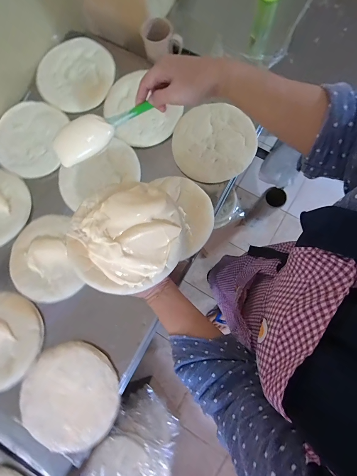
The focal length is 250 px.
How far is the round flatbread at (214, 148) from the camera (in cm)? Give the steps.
Edges: (171, 143), (257, 143)
Real size ≈ 21.0 cm
Size in pixels = 257 − 171 = 86 px
Depth = focal length × real size / size in pixels = 250 × 21.0 / 86 = 61.0 cm
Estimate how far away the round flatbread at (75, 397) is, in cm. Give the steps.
Edges: (70, 341), (70, 453)
Real size ≈ 23.3 cm
Size in pixels = 453 − 341 = 112 px
Depth = focal length × real size / size in pixels = 250 × 23.3 / 112 = 52.0 cm
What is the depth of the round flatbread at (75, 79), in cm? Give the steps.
Edges: (36, 73), (115, 73)
Real size ≈ 21.6 cm
Size in pixels = 115 − 36 = 79 px
Depth = focal length × real size / size in pixels = 250 × 21.6 / 79 = 68.4 cm
